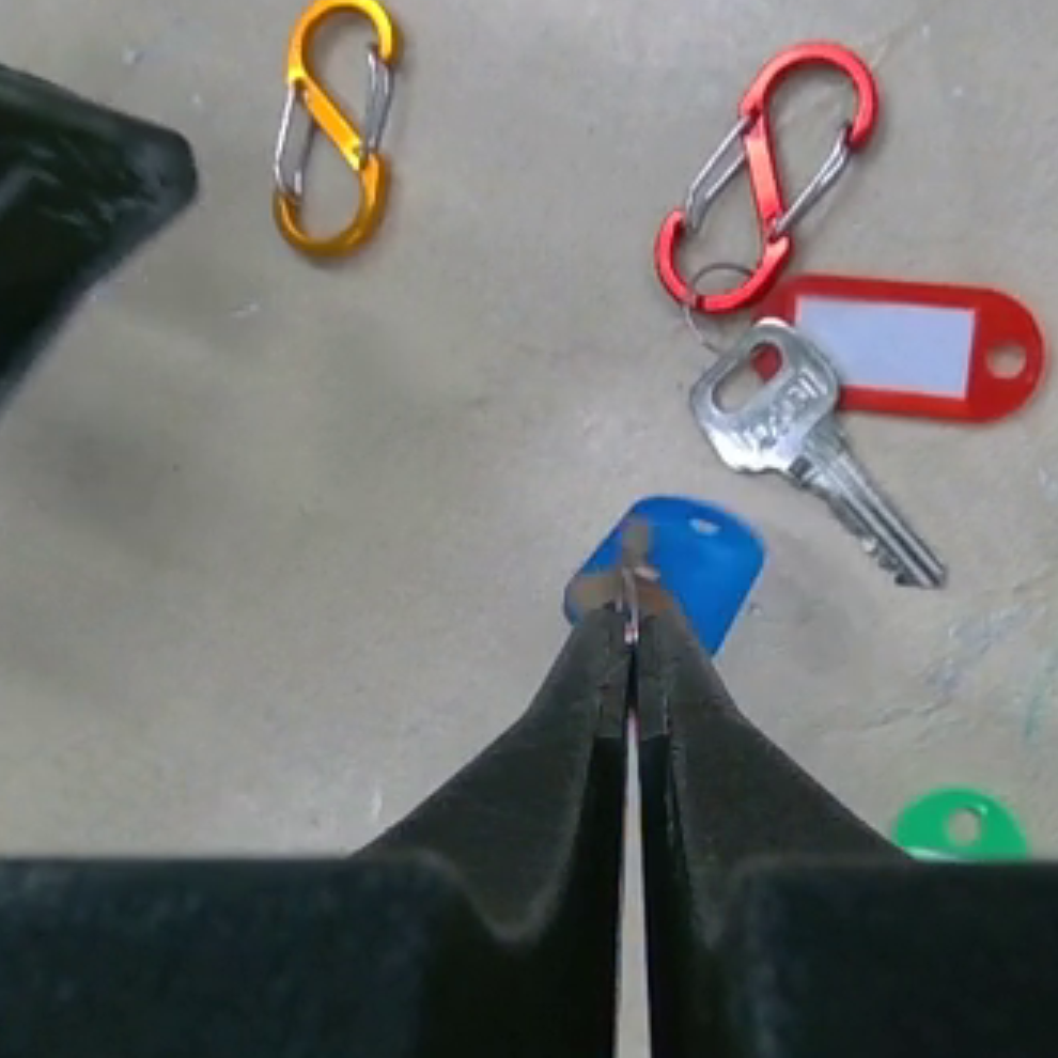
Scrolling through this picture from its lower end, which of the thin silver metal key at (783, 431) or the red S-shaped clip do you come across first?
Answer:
The thin silver metal key.
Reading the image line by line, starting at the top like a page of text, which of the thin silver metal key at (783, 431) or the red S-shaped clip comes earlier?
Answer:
The red S-shaped clip.
